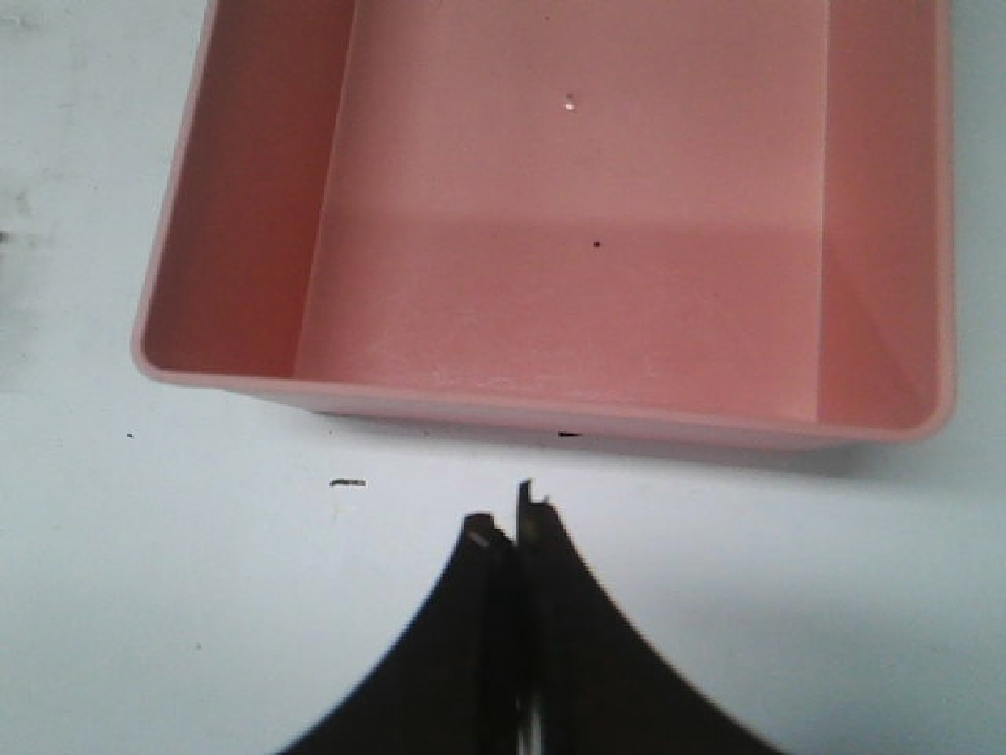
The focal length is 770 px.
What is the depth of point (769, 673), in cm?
28.9
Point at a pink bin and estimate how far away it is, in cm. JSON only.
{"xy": [645, 219], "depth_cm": 33.4}
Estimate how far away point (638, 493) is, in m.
0.31
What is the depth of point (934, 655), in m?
0.28
